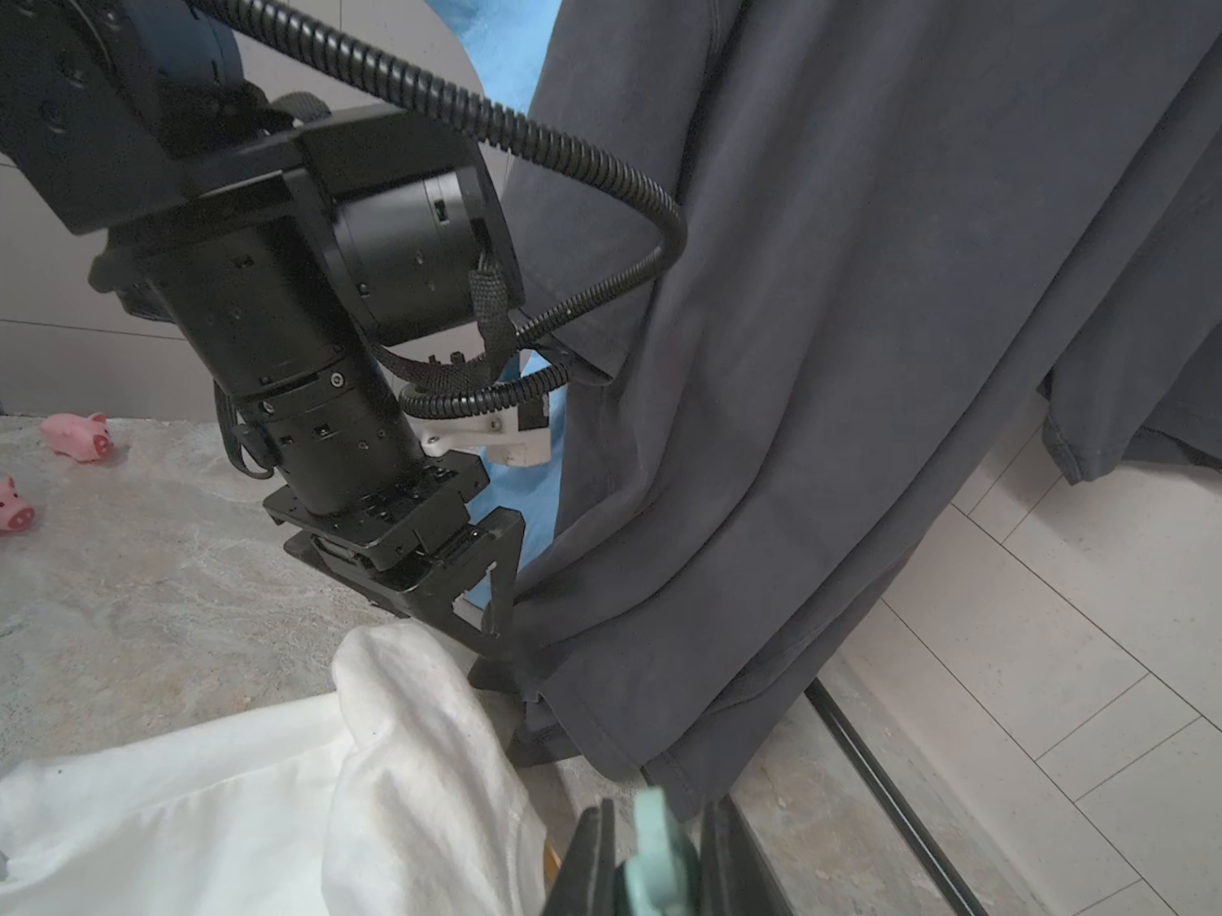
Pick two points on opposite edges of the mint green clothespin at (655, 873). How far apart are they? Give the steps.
Physical size ≈ 1.0 cm
Edges: (620, 873), (698, 875)
Apparent size = √((698 - 620)² + (875 - 873)²) = 78 px
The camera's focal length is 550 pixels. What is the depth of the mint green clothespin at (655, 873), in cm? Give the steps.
Depth = focal length × physical size / apparent size = 550 × 1.0 / 78 = 7.1 cm
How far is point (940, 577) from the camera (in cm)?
52.0
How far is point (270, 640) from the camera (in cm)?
40.6
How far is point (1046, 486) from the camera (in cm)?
44.7
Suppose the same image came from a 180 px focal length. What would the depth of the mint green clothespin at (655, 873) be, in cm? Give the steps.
Depth = focal length × physical size / apparent size = 180 × 1.0 / 78 = 2.3 cm
